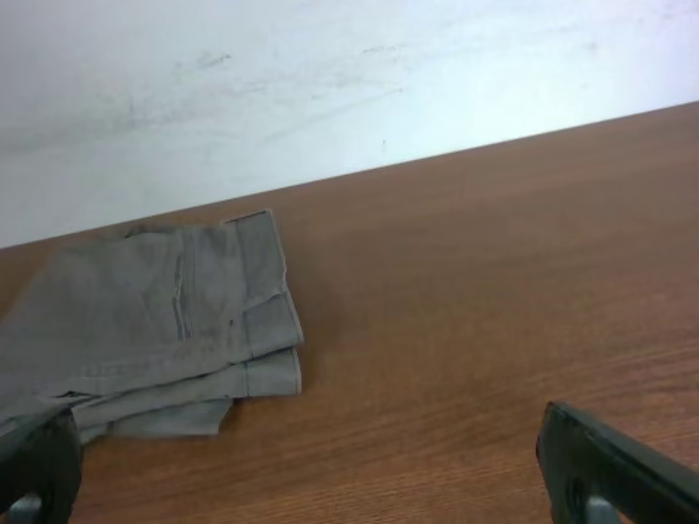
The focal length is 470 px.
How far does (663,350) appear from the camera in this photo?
12.59 inches

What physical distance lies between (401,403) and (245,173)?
1.321 feet

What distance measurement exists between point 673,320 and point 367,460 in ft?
0.77

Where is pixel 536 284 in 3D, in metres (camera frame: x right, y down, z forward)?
(0.150, 0.018, 0.393)

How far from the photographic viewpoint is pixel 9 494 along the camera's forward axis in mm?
69

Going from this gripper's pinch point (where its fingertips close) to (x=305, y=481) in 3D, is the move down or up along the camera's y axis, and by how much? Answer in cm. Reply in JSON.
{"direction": "down", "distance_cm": 9.3}

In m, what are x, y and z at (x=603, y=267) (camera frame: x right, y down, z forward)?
(0.206, 0.004, 0.399)

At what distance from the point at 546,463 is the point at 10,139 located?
0.66 metres

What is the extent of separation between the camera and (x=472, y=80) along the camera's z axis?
599 mm

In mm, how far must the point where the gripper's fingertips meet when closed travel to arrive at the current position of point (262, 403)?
244

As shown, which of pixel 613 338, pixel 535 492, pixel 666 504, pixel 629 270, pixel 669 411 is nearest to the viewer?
pixel 666 504

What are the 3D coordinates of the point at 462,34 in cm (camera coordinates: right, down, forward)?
(13.2, -27.0, 56.8)

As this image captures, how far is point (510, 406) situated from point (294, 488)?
139 mm

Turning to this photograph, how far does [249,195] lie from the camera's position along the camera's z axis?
62.1 cm

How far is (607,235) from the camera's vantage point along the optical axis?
436 millimetres

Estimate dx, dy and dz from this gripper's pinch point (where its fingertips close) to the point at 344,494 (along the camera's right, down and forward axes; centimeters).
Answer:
(0.5, 9.6, 16.8)

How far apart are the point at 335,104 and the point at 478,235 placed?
25.0 centimetres

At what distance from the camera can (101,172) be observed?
0.58 meters

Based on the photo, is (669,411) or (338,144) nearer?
(669,411)

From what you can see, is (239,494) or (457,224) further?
(457,224)

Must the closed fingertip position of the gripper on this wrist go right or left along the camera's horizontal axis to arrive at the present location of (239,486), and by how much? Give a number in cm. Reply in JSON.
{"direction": "left", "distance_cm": 5.7}

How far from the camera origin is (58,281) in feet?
1.44

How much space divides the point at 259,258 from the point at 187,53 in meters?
0.28

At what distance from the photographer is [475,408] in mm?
300

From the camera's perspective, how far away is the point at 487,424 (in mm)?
289

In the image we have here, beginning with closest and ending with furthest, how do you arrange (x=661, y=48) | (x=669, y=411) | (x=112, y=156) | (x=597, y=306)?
(x=669, y=411) < (x=597, y=306) < (x=112, y=156) < (x=661, y=48)

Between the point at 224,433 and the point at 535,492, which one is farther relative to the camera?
the point at 224,433
